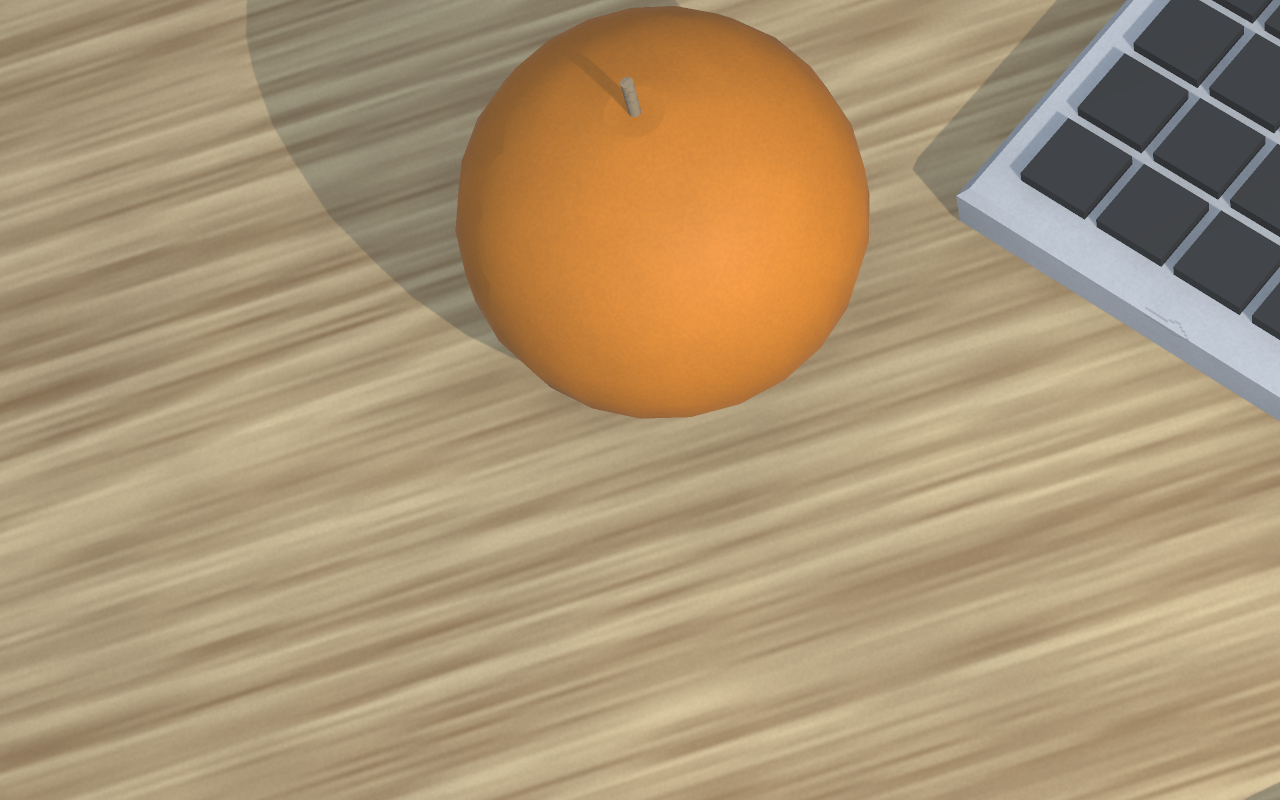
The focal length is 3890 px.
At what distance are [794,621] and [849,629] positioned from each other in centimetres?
1.1

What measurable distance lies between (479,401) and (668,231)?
3.35 inches

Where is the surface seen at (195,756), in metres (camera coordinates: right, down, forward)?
(-0.088, 0.071, 0.770)

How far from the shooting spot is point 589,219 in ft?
2.403

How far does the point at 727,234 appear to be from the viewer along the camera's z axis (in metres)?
0.731

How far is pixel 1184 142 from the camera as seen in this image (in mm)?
784

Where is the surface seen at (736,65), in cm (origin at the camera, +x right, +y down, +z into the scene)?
(1.8, -6.4, 74.4)

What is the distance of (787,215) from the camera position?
0.736 metres

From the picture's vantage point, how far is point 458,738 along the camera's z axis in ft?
2.506

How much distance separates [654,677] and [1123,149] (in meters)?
0.144

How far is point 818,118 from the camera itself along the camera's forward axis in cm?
74.8

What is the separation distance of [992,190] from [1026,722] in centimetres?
11.2

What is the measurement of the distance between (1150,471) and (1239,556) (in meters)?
0.025

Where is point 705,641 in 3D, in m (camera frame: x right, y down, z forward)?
(0.013, 0.048, 0.766)

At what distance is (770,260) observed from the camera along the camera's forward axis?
2.414 ft

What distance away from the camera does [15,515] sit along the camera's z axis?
2.632 feet

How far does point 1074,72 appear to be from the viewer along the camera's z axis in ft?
2.620

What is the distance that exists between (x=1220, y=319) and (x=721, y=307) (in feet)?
0.341
